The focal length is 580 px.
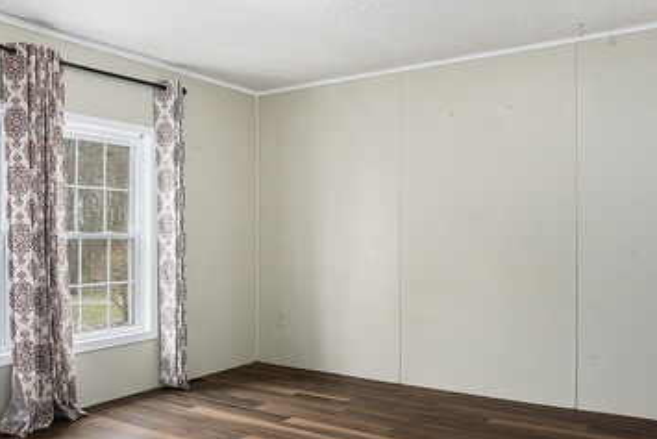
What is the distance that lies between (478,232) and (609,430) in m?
1.61

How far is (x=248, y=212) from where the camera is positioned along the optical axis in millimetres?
5570

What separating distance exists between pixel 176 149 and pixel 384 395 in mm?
2522

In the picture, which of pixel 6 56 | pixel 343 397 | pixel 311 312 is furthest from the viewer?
pixel 311 312

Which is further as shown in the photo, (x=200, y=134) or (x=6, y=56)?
(x=200, y=134)

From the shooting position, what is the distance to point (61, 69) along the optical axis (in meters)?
4.01

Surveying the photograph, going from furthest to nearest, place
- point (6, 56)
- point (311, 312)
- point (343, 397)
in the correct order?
point (311, 312) → point (343, 397) → point (6, 56)

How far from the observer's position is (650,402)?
3700 millimetres

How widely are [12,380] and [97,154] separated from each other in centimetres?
168

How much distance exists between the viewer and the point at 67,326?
3914mm

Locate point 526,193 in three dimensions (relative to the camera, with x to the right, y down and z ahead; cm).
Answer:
(145, -19, 419)

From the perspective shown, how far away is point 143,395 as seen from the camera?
14.8ft

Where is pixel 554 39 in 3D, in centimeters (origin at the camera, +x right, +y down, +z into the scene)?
(160, -127, 408)

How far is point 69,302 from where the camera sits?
393 centimetres

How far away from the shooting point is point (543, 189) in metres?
4.12

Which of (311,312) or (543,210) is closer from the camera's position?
(543,210)

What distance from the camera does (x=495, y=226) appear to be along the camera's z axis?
4.31m

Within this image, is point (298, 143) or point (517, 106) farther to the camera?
point (298, 143)

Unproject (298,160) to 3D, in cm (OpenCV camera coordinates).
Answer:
(-27, -55, 541)

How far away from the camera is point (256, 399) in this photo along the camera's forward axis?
4349mm

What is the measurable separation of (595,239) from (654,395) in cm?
107

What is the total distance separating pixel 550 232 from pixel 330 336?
2134 mm

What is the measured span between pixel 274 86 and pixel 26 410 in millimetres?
3328
